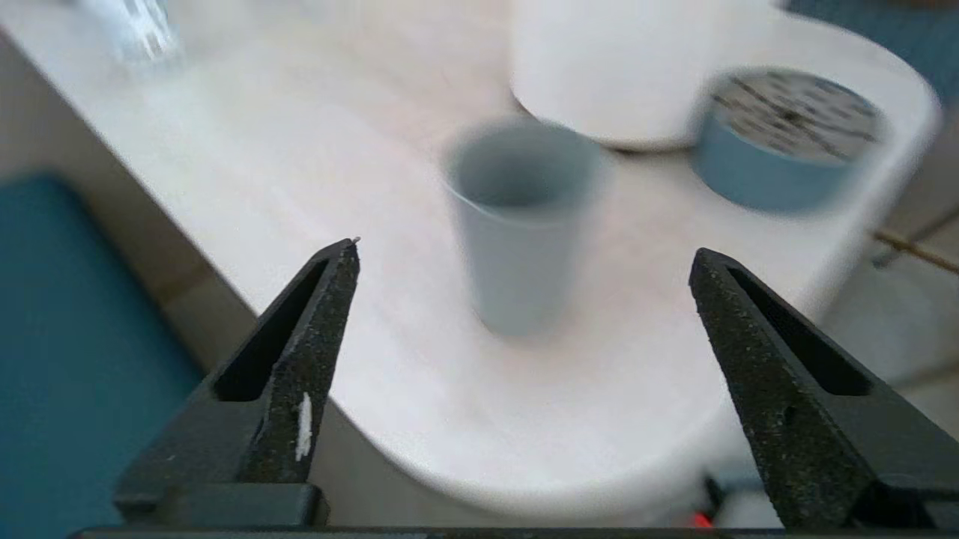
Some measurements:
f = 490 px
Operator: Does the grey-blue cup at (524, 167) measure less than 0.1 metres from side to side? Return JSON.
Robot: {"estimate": true}
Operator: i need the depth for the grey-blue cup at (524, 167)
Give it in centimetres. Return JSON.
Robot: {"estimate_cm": 27.4}
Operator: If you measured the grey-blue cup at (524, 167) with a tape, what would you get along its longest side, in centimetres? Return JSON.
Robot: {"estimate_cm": 12.4}
